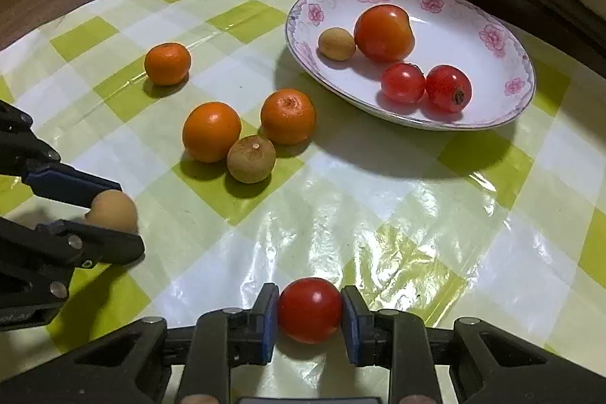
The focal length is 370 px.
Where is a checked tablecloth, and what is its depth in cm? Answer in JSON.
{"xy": [405, 201], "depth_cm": 19.8}
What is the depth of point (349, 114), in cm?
23.0
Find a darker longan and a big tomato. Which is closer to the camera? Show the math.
Darker longan: at (251, 159), depth ≈ 18.6 cm
Big tomato: at (384, 32), depth ≈ 22.3 cm
Comparison: 18.6 < 22.3
Closer to the camera: darker longan
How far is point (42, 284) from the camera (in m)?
0.101
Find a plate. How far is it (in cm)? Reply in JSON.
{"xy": [522, 81], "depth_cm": 21.7}
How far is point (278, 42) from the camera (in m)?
0.268
